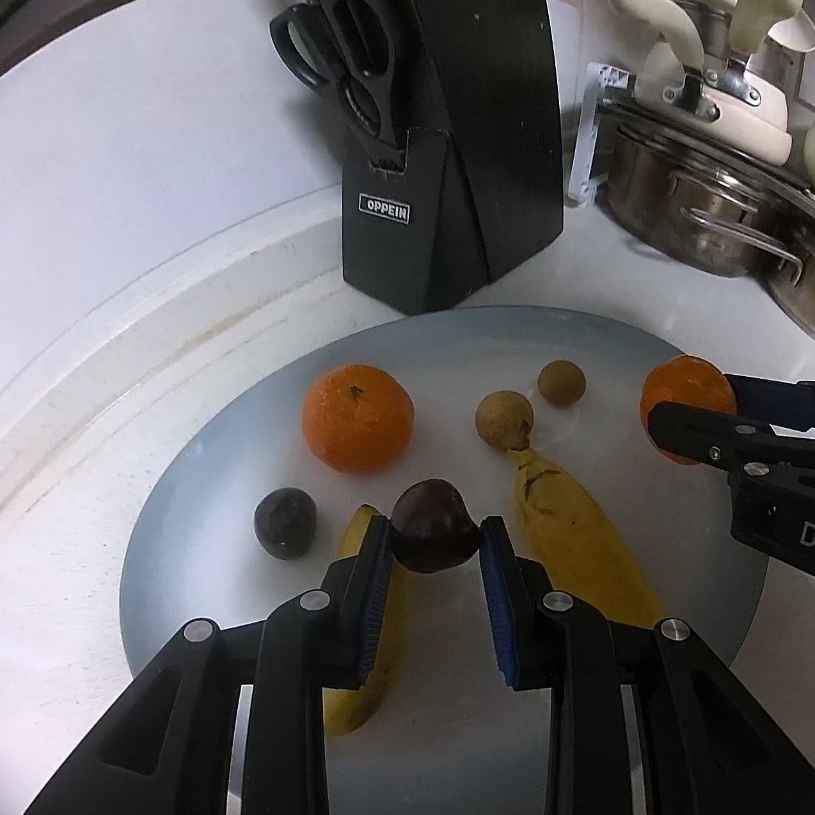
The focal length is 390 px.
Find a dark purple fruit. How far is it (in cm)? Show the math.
Pixel: (438, 535)
Edge pixels: (408, 487), (449, 567)
Size in the image = √((449 - 408)² + (567 - 487)²) = 90 px
Physical size ≈ 2.7 cm
Depth = focal length · physical size / size in the image = 390 · 2.7 / 90 = 11.7 cm
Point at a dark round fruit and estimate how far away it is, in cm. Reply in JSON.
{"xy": [285, 517], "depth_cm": 13.8}
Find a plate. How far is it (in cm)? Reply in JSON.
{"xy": [456, 748], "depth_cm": 10.5}
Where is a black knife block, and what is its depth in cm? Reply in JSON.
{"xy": [473, 203], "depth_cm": 19.1}
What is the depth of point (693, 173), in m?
0.235
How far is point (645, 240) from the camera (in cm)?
31.9
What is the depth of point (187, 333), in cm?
22.4
